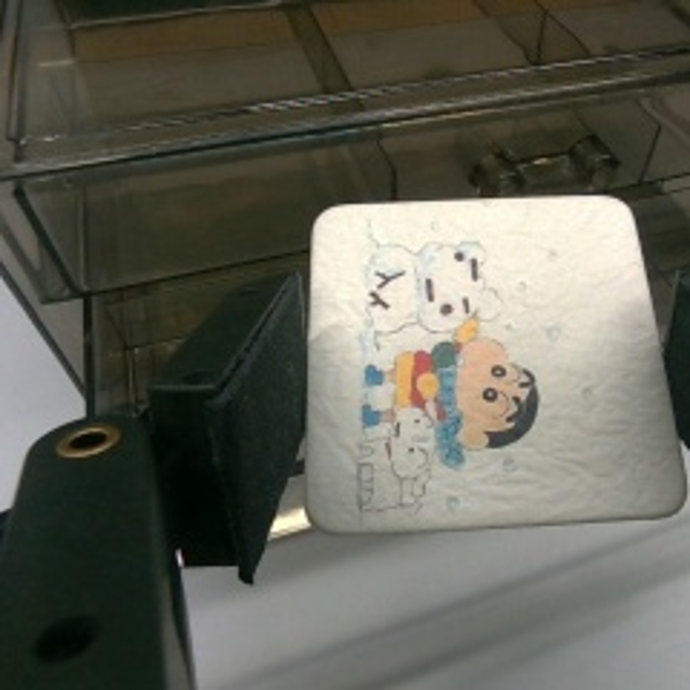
Give your best guess for how wide the cartoon card at <490, 424> is. A rough figure will do. Use a full sentence. The cartoon card at <490, 424> has a width of 6 centimeters.
When you look at this picture and think about how far things are from the camera, which would you say is nearer, the box at <343, 107> or the cartoon card at <490, 424>? Use a full sentence. Comparing how far the box at <343, 107> and the cartoon card at <490, 424> are from the camera, the nearer is the cartoon card.
